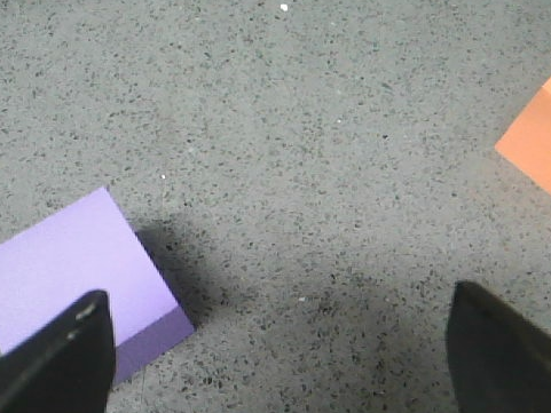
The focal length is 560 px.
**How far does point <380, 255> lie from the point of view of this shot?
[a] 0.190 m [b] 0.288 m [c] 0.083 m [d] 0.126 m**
[b]

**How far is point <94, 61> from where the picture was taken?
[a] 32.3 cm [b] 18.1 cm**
[a]

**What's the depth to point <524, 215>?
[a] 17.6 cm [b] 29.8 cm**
[b]

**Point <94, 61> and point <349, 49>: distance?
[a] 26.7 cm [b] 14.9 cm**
[b]

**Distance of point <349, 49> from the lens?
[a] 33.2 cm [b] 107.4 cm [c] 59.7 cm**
[a]

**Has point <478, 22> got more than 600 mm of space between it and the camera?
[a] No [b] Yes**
[a]

